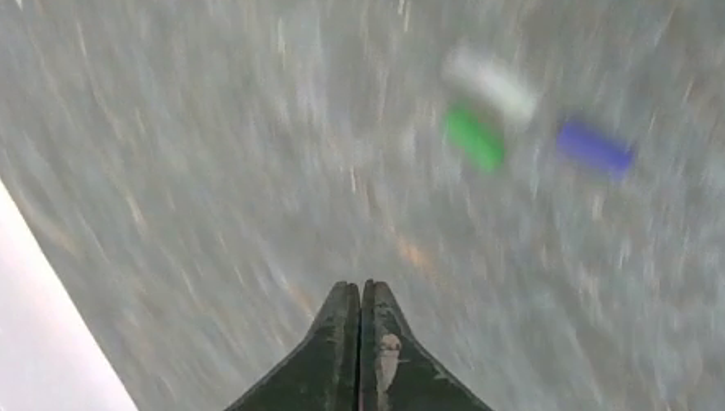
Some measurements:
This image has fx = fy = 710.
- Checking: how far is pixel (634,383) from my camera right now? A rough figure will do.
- 34 centimetres
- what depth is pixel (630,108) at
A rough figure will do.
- 27 centimetres
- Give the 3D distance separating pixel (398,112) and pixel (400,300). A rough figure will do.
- 12 centimetres
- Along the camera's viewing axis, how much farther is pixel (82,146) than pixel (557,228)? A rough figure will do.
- 17 centimetres
